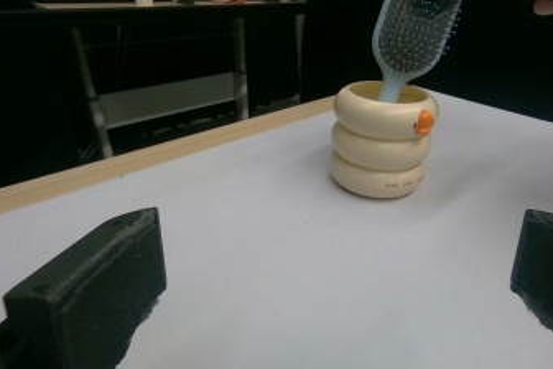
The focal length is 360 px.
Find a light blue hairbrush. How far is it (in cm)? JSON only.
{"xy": [415, 22], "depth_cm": 33.9}
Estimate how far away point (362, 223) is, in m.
0.337
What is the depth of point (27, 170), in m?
1.286
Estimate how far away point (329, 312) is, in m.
0.247
